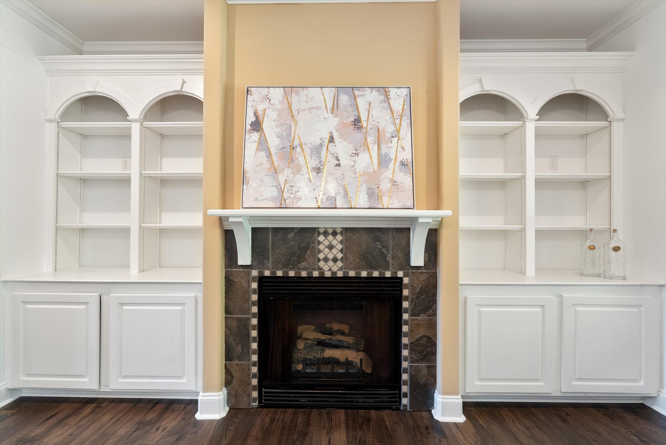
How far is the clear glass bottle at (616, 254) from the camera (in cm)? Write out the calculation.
Opposite edges: (614, 229), (614, 279)
Physical size ≈ 35.0 cm
Apparent size = 279 − 229 = 50 px
Focal length ≈ 360 px
Distance from the camera = focal length × physical size ÷ apparent size = 360 × 35.0 ÷ 50 = 252.0 cm
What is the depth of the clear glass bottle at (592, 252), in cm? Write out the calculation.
Opposite edges: (591, 228), (590, 276)
Physical size ≈ 35.0 cm
Apparent size = √((591 − 590)² + (276 − 228)²) = 48 px
Distance from the camera = focal length × physical size ÷ apparent size = 360 × 35.0 ÷ 48 = 262.5 cm
